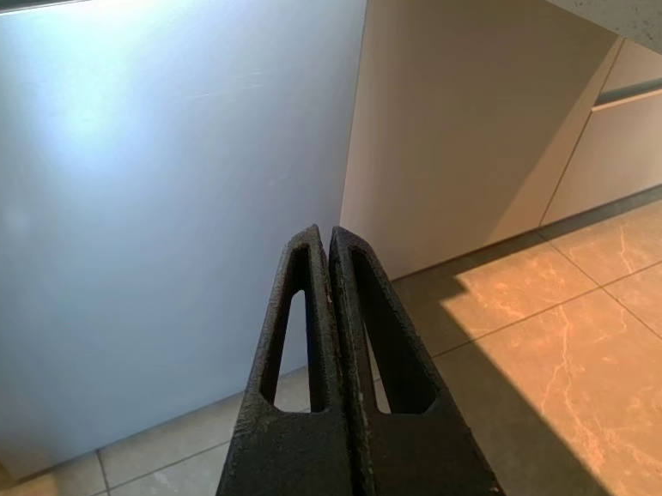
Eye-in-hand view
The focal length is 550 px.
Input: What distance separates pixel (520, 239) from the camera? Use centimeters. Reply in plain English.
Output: Measured from the camera, pixel (520, 239) is 142.4 cm away.
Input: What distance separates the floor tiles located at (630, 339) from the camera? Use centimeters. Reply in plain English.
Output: Measured from the camera, the floor tiles located at (630, 339) is 122.5 cm away.
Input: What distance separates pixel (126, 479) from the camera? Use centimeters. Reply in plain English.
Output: Measured from the camera, pixel (126, 479) is 91.9 cm away.
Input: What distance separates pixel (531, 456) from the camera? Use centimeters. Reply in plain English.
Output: Measured from the camera, pixel (531, 456) is 101.6 cm away.
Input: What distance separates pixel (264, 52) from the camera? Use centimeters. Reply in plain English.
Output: Measured from the camera, pixel (264, 52) is 62.7 cm away.
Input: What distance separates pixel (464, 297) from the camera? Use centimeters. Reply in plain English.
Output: Measured from the camera, pixel (464, 297) is 127.7 cm away.
